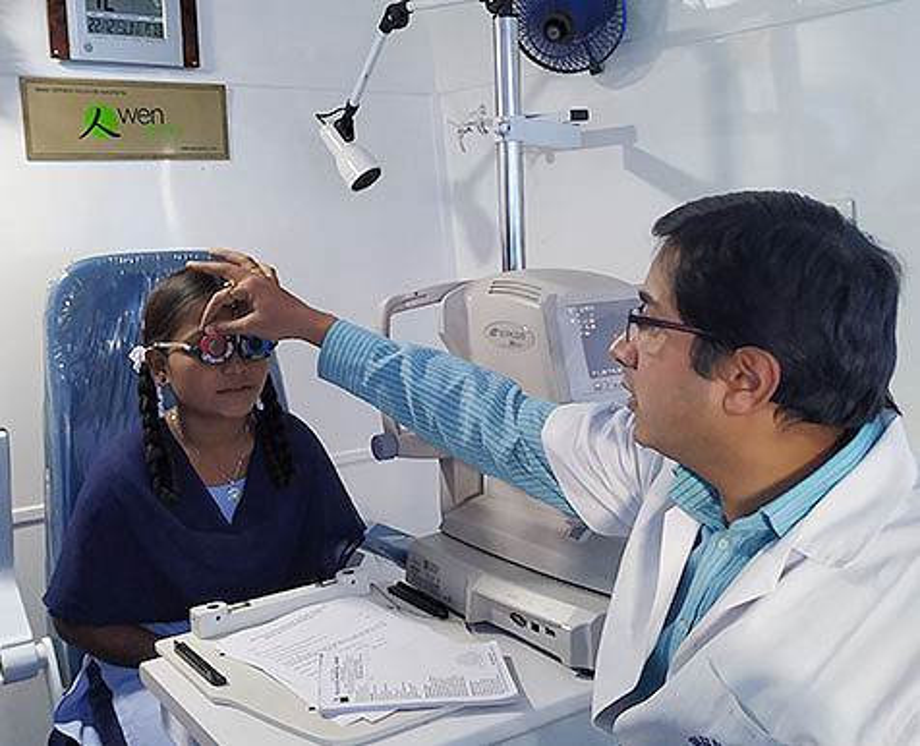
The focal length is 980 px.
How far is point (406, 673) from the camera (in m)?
1.18
